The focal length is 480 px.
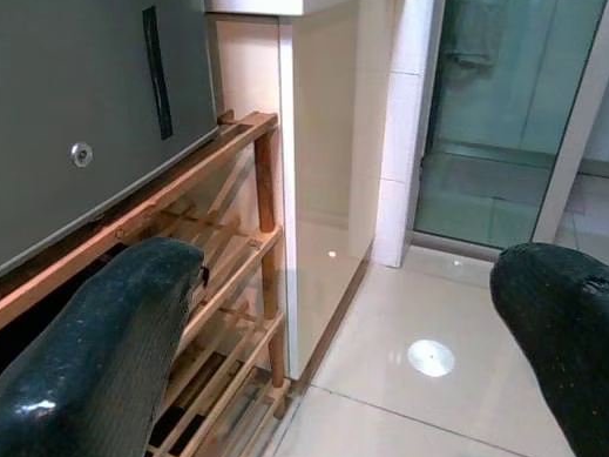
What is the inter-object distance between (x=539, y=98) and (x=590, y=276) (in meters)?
1.190

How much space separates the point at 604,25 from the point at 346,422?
96.8 centimetres

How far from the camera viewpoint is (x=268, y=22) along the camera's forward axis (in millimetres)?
559

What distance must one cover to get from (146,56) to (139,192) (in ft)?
0.408

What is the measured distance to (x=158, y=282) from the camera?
81 millimetres

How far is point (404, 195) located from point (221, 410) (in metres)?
0.700

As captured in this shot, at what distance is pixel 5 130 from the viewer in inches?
12.52

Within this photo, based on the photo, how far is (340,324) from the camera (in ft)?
3.703

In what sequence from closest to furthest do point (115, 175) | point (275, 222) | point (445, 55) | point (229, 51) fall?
point (115, 175)
point (229, 51)
point (275, 222)
point (445, 55)

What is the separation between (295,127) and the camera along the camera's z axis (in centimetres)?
64.3

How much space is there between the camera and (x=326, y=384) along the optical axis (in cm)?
99.6

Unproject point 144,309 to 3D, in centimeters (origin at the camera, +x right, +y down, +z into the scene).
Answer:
(-2.5, 1.3, 7.4)

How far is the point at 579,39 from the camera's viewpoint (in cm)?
100.9

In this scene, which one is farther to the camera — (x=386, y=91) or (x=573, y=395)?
(x=386, y=91)

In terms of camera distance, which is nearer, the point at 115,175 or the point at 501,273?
the point at 501,273

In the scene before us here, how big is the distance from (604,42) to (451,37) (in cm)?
32.2

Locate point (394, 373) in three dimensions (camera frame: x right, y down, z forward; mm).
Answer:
(192, 307, 1013)

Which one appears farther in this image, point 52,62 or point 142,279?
point 52,62

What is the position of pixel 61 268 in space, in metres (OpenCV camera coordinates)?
(-0.181, 0.030, 0.355)

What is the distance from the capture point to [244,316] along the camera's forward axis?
799 millimetres

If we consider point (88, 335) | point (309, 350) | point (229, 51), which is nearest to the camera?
point (88, 335)

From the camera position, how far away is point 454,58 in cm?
113.1

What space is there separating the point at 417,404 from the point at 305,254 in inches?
16.15
